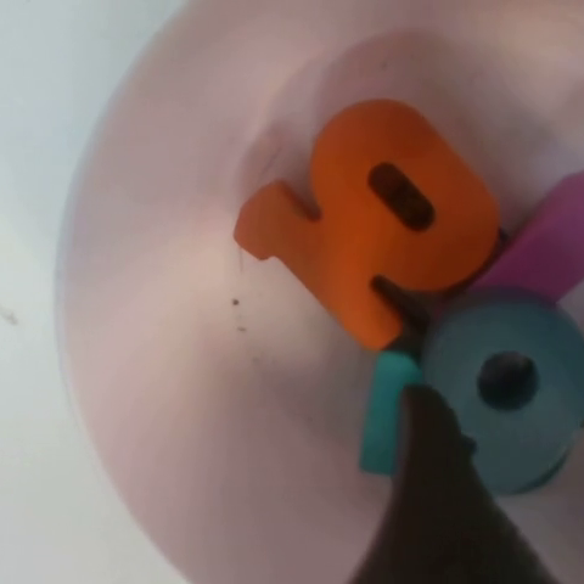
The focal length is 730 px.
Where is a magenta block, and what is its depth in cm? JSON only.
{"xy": [566, 237], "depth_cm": 12.5}
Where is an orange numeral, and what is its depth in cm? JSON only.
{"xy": [371, 218], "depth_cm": 13.0}
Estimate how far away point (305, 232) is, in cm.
13.3
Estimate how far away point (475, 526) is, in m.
0.07
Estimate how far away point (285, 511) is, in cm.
13.7
